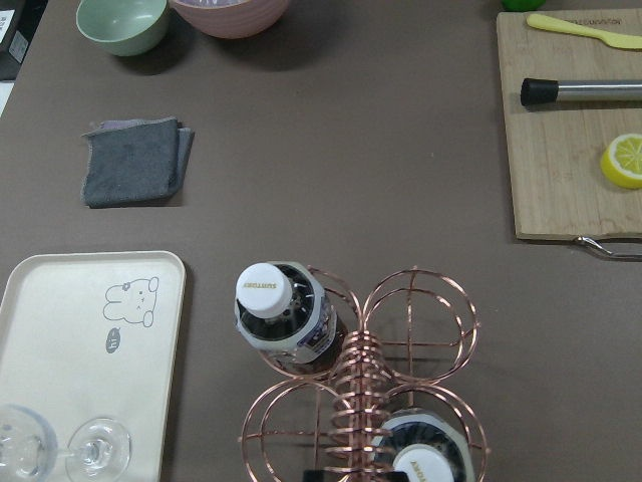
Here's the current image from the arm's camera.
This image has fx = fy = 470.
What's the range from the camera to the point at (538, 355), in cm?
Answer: It's roughly 46.7 centimeters from the lens.
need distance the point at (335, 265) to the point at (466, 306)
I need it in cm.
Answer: Best guess: 14.9 centimeters.
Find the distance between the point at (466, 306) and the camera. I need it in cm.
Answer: Around 49.4 centimeters.
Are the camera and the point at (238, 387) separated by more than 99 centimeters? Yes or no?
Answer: no
